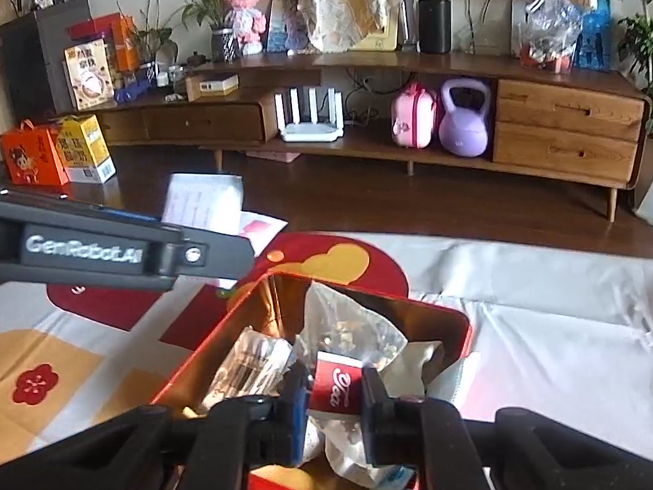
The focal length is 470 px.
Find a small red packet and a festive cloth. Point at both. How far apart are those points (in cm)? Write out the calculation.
Small red packet: at (338, 387), depth ≈ 12.9 cm
Festive cloth: at (596, 306), depth ≈ 42.2 cm
Difference across the image ≈ 26.5 cm
Depth difference = 42.2 - 12.9 = 29.3 cm
Distance = √(difference across the image² + depth difference²) = √(26.5² + 29.3²) = 39.5 cm
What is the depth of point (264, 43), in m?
1.787
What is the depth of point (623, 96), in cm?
119.5
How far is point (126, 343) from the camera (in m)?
0.427
